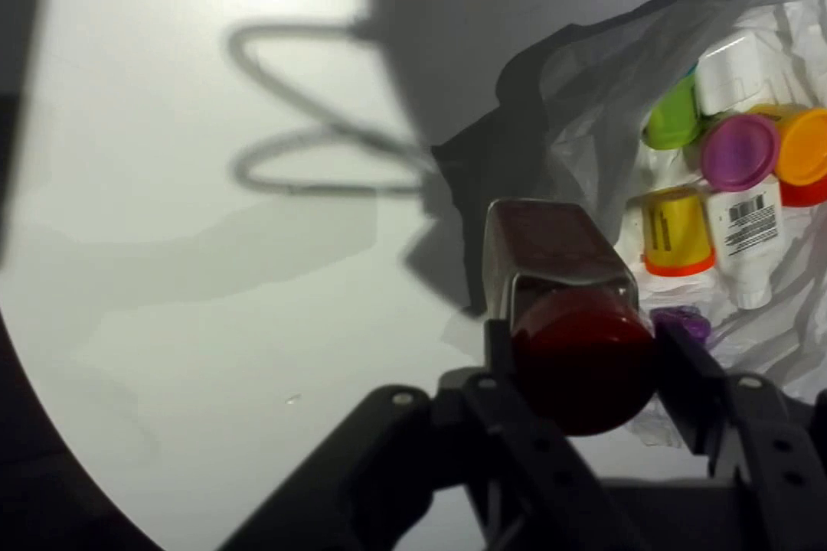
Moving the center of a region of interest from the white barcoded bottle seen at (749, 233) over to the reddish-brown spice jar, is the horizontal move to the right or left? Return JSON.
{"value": "left"}
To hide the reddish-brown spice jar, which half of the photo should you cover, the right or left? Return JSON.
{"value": "right"}
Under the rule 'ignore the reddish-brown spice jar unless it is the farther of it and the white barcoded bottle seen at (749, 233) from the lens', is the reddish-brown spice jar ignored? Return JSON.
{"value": "yes"}
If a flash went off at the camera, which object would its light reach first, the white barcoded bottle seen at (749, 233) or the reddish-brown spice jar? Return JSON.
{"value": "the reddish-brown spice jar"}
